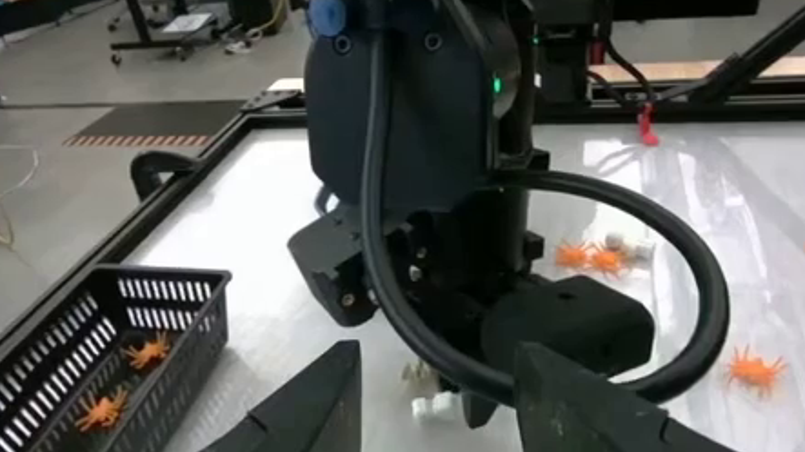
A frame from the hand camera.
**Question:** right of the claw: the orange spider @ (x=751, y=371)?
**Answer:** Yes.

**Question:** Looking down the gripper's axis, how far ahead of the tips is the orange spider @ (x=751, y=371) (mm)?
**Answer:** 193

